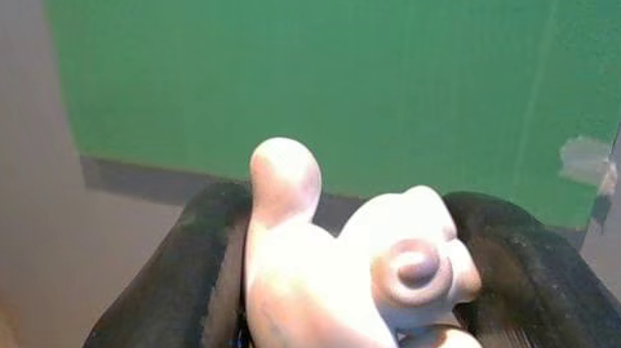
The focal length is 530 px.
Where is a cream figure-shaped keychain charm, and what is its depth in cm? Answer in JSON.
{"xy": [349, 311], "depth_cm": 6.7}
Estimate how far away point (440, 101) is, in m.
0.511
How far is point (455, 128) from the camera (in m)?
0.521
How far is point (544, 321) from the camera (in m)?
0.063
